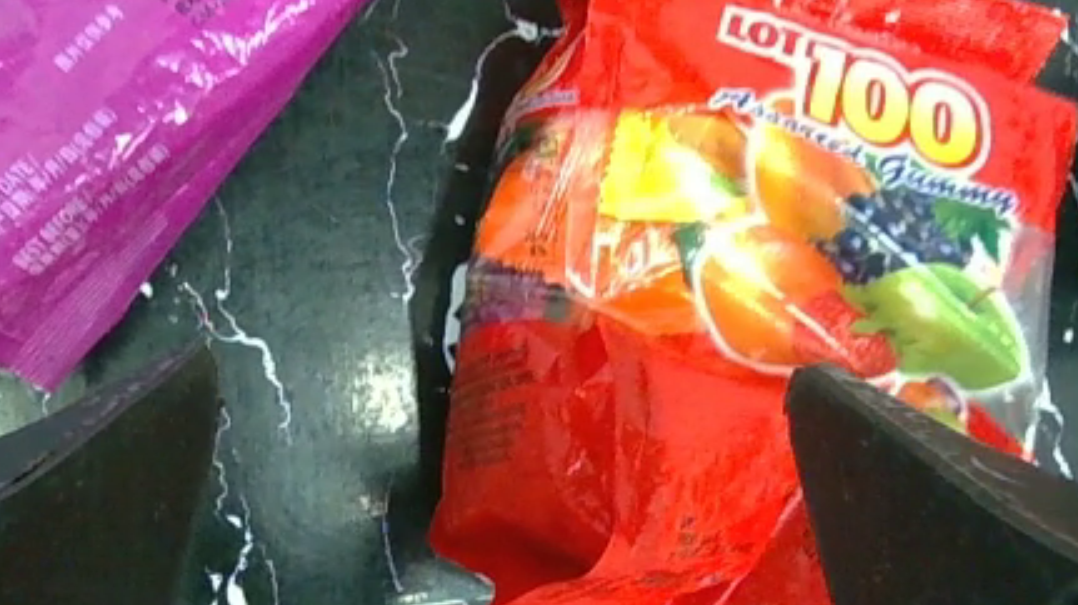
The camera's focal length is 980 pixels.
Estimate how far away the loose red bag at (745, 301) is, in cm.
20.8
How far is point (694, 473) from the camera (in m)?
0.195
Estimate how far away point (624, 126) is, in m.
0.205
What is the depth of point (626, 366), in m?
0.192
